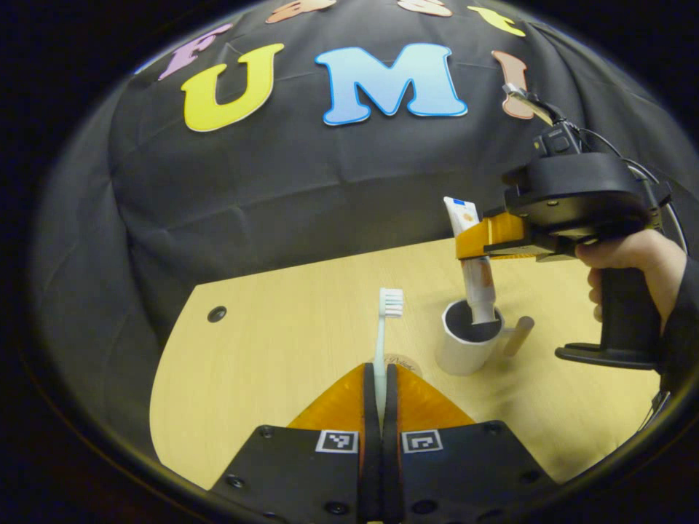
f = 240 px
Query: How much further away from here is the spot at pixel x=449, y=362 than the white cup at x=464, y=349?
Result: 3.8cm
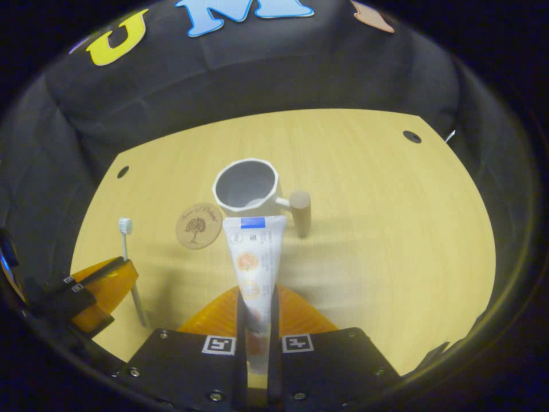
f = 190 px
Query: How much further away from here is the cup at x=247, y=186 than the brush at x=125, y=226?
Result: 10.0cm
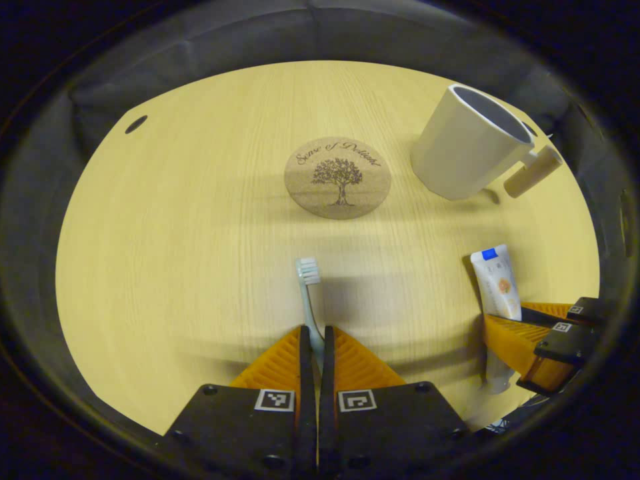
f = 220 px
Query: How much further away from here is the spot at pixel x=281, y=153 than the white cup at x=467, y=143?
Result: 7.8cm
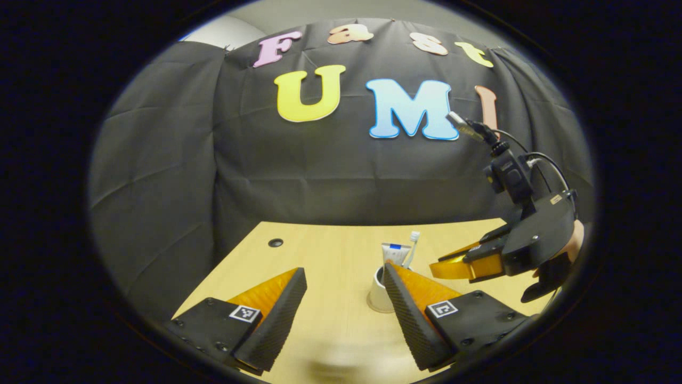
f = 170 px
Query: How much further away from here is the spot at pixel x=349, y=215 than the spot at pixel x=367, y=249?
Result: 22.1cm
